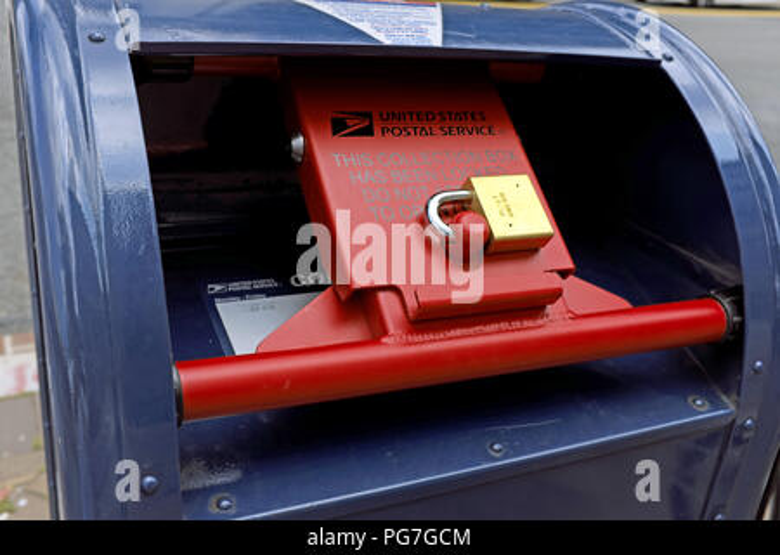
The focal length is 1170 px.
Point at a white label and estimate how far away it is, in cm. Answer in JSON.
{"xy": [257, 318], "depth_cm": 84.7}
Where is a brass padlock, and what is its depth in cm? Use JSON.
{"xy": [500, 212], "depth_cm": 78.1}
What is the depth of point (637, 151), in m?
0.954
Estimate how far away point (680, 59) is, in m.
0.860
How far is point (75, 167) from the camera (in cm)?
68.1
